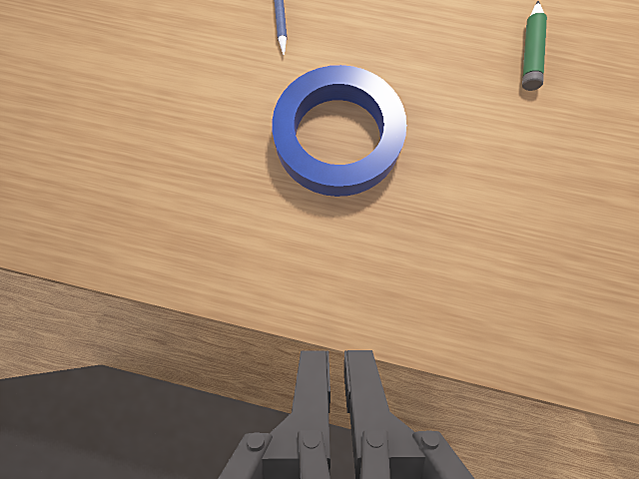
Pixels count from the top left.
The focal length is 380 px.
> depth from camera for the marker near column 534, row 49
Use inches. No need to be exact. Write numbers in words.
Thirteen inches.
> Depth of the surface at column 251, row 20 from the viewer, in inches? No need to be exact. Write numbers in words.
Fifteen inches.
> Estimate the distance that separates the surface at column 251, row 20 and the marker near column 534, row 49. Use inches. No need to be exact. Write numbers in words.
Eleven inches.
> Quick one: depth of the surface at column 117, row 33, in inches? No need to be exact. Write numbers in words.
Fifteen inches.
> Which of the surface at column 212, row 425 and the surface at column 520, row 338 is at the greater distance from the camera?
The surface at column 212, row 425.
